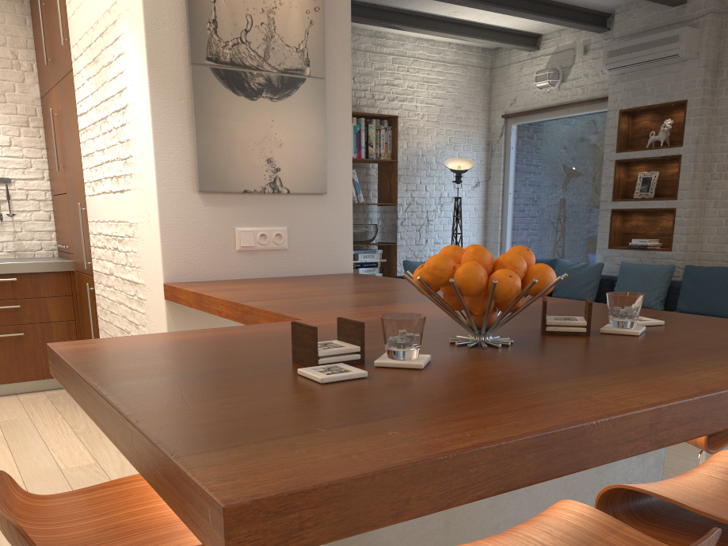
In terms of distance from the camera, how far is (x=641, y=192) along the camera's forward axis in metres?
6.59

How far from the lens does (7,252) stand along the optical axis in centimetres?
525

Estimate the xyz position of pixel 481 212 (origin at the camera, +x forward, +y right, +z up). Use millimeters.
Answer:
(8490, 1398, 698)

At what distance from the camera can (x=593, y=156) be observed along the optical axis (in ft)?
24.0

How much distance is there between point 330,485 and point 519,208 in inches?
305

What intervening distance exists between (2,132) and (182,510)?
204 inches

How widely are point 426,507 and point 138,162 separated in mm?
2840

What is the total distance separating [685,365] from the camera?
4.36ft

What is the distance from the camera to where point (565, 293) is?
22.0 ft

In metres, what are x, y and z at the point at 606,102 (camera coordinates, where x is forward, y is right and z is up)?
(7.11, 2.36, 1.62)

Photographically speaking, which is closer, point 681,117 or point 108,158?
point 108,158

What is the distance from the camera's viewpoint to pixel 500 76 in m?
8.29

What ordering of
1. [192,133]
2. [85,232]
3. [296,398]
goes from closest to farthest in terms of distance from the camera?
[296,398]
[192,133]
[85,232]

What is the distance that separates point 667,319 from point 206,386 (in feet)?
4.46

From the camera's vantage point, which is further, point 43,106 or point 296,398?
point 43,106

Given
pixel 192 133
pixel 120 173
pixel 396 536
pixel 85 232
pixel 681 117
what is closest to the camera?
pixel 396 536

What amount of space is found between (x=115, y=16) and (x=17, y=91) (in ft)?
7.56

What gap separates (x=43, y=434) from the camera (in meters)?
3.86

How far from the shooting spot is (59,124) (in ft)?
15.8

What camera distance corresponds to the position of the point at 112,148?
3.69 meters

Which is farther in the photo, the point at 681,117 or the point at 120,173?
the point at 681,117

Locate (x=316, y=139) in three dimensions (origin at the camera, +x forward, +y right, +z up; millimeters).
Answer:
(3480, -228, 626)

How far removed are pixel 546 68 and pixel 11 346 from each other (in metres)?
5.79
